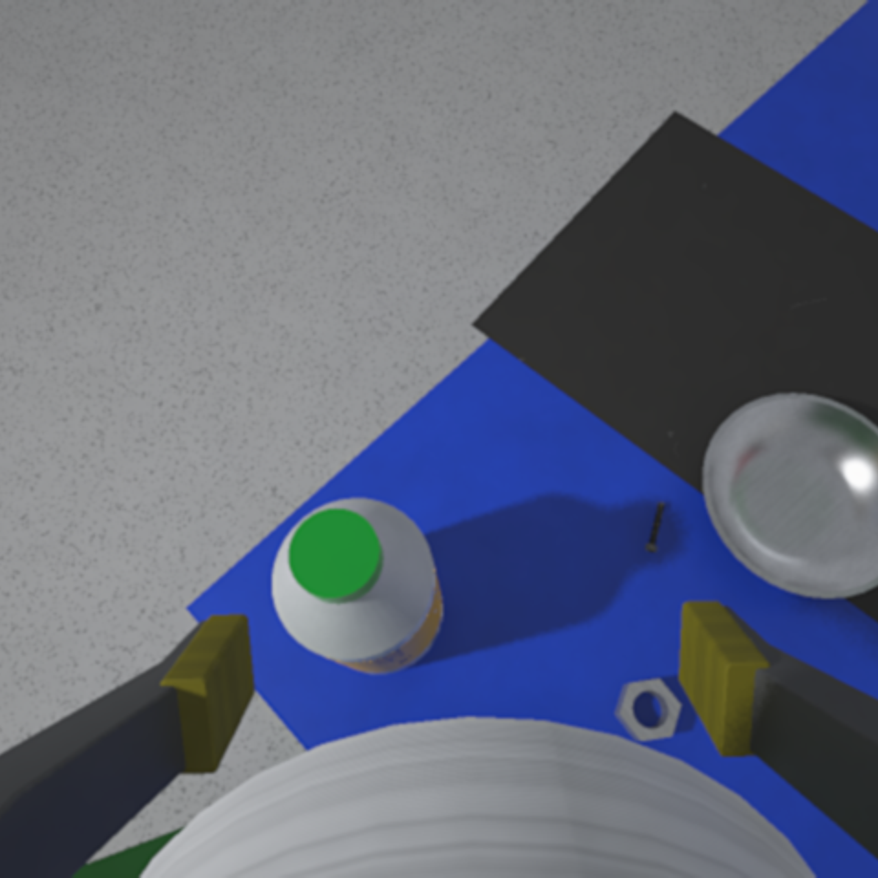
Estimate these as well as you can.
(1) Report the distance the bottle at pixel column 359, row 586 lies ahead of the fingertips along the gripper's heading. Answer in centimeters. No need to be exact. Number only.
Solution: 7
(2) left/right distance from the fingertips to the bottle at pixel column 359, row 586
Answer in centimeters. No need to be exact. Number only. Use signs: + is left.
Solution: 3
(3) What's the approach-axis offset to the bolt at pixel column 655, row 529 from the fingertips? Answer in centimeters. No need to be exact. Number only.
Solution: 21
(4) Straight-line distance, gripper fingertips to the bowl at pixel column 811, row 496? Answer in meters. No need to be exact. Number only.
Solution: 0.29
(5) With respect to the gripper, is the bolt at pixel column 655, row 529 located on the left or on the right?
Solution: right
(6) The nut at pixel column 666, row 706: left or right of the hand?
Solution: right
